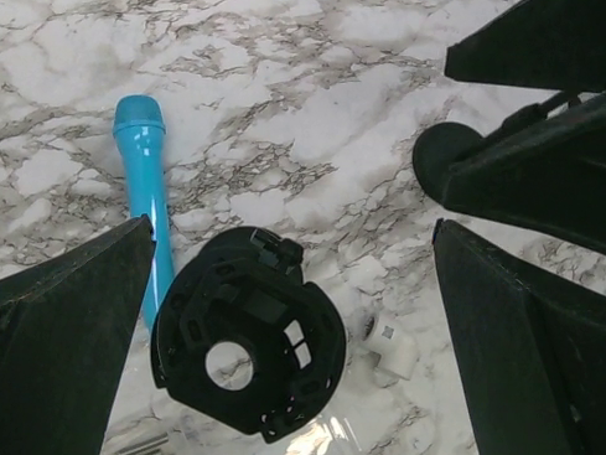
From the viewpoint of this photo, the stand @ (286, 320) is 11 inches away.
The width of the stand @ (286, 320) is 4 inches.
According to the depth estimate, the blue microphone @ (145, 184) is 18 inches from the camera.
